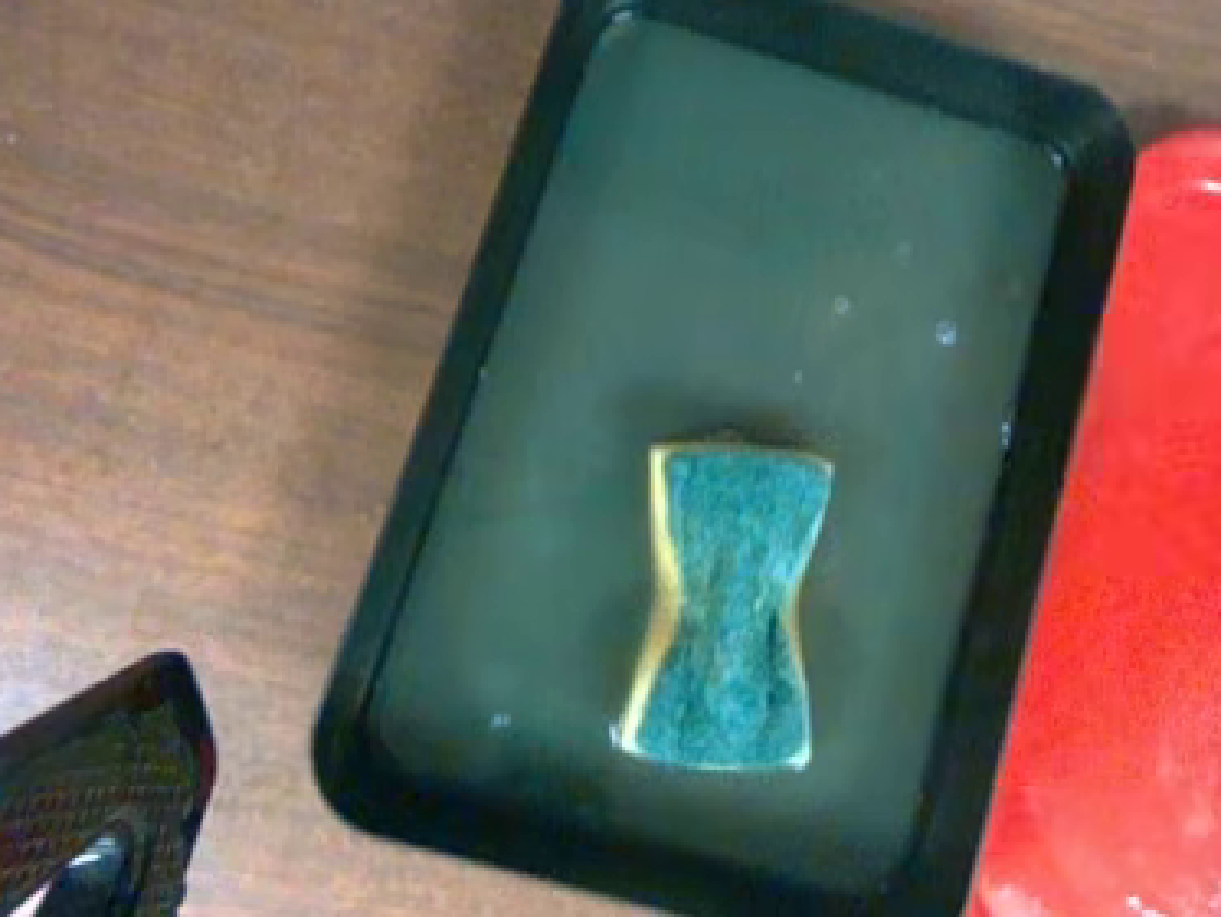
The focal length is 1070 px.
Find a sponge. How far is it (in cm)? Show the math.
Pixel: (734, 597)
Endpoints: (709, 772), (737, 442)
Apparent size = √((737 - 709)² + (772 - 442)²) = 331 px
Real size ≈ 9.4 cm
Distance from the camera = focal length × real size / apparent size = 1070 × 9.4 / 331 = 30.4 cm
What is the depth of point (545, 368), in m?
0.341
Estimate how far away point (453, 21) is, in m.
0.358
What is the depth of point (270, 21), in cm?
35.0
